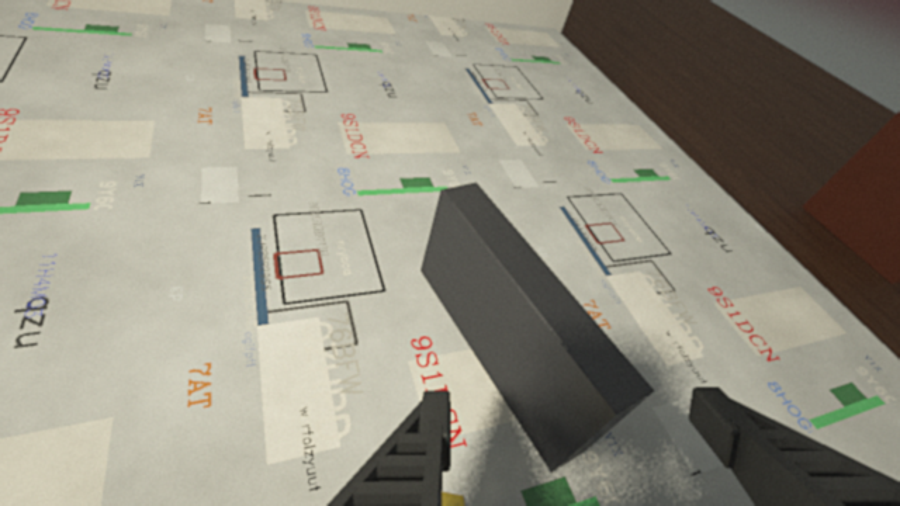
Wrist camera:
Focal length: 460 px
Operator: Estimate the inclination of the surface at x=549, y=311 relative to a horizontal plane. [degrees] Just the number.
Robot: 1
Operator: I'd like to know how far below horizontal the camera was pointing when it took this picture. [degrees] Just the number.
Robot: 45
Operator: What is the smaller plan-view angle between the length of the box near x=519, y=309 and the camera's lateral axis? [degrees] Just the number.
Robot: 59
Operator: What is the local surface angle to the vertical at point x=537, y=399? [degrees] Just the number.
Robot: 0
